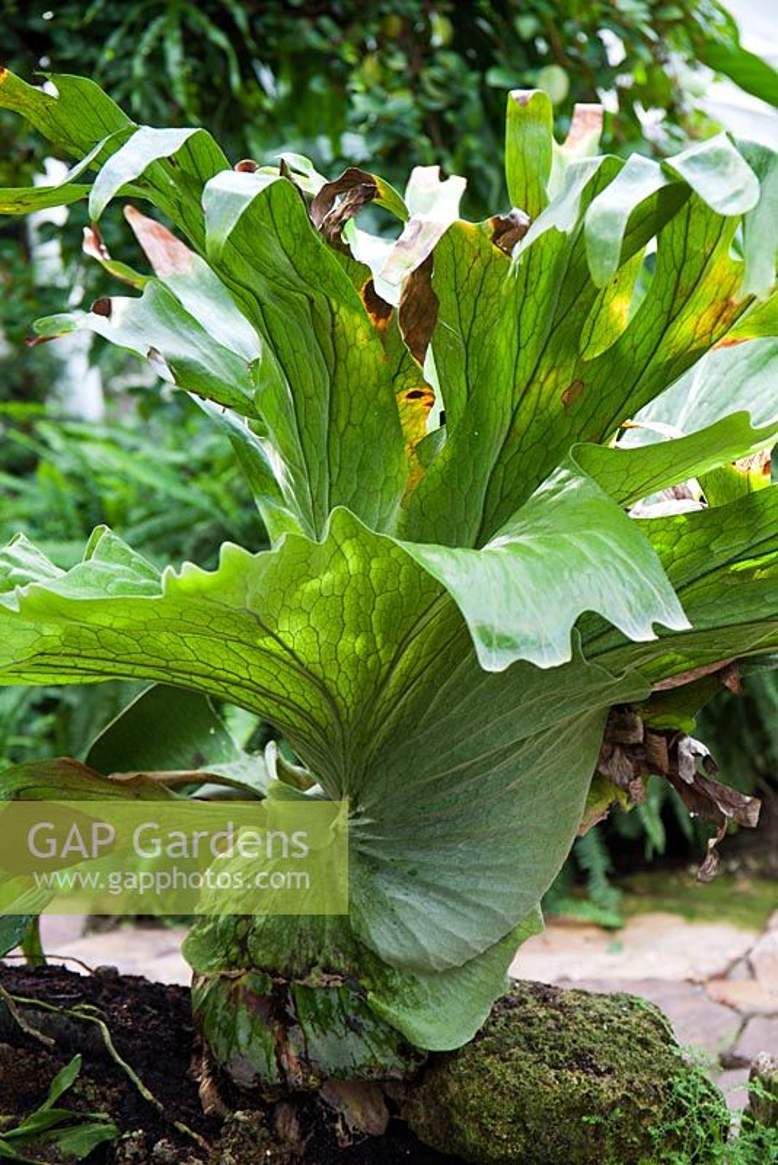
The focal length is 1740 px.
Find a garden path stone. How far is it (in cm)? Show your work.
Position in the image: (633, 951)
Opposite edges: (516, 957), (755, 940)
Size in pixels = √((755 - 516)² + (957 - 940)²) = 240 px
True size ≈ 42.0 cm
Depth = focal length × true size / size in pixels = 1740 × 42.0 / 240 = 304.5 cm
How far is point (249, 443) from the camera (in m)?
1.996
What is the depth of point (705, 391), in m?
1.988
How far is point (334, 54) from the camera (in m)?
3.476
